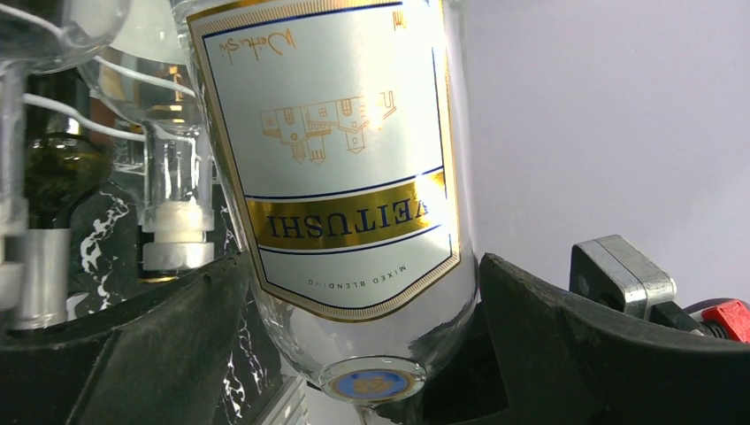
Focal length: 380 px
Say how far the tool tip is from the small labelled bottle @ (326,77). 78mm
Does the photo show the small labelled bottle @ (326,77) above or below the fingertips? above
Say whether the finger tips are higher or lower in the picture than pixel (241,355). higher
